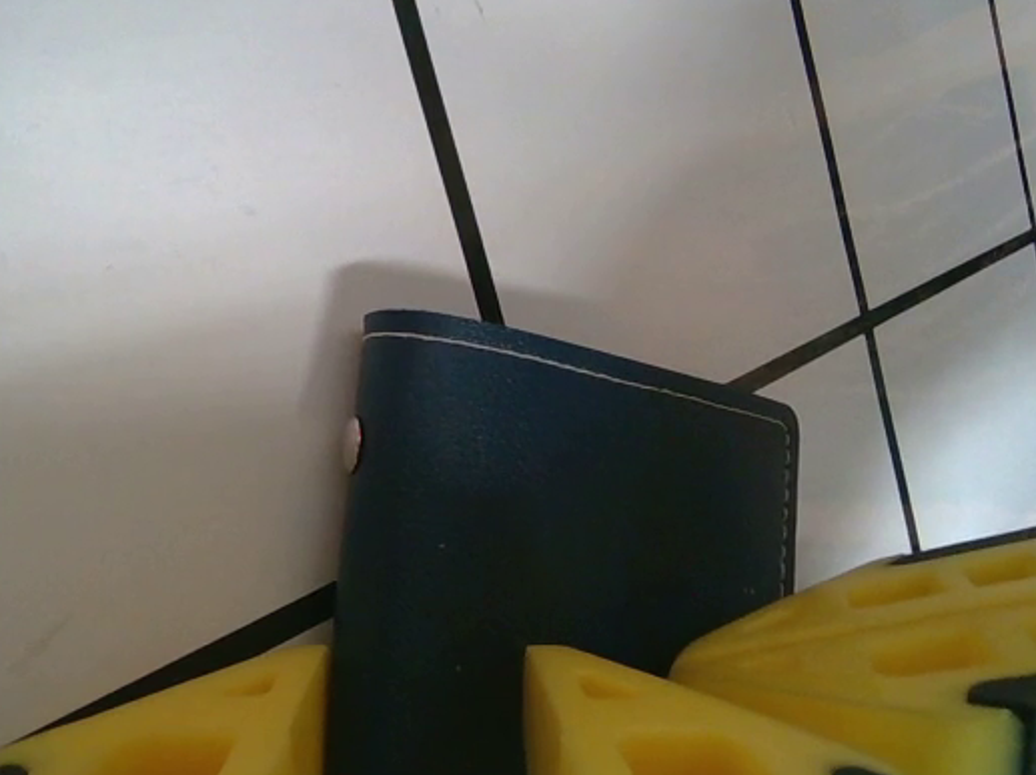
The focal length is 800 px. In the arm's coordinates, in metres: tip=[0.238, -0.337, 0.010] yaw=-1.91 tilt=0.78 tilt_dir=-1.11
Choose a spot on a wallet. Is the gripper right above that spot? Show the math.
Wallet: pixel (580, 511)
Going straight down, the gripper lands at: (426, 681)
Gap right in the picture ≈ 0.016 m
Gap up in the picture ≈ 0.021 m
Picture right, in the arm's axes = (cos(yaw), sin(yaw)) = (cos(-1.91), sin(-1.91)) = (-0.333, -0.943)
Picture up, in the arm's axes = (-sin(yaw), cos(yaw)) = (0.943, -0.333)
Move = gap right × picture right + gap up × picture up = 0.016 × (-0.333, -0.943) + 0.021 × (0.943, -0.333) = (0.014, -0.022) m
Target = tip + move = (0.238, -0.337) + (0.014, -0.022) = (0.252, -0.359) m
Length of the move = √(0.014² + (-0.022)²) = 0.026 m
Lined up (within 0.02 m)? 0.026 ≥ 0.02, so no
